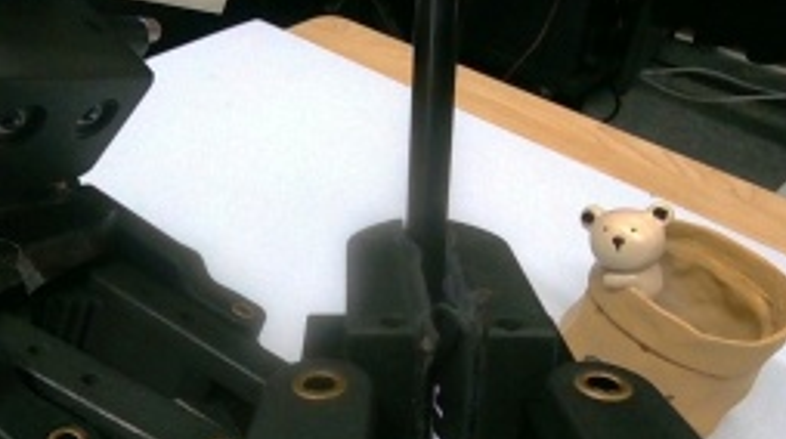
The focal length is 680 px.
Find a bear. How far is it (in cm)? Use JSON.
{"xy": [626, 230], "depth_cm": 25.7}
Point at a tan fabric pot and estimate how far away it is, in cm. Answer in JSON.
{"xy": [694, 335], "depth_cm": 25.0}
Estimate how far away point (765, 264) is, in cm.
27.9
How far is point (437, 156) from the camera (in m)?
0.117
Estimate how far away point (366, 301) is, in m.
0.104
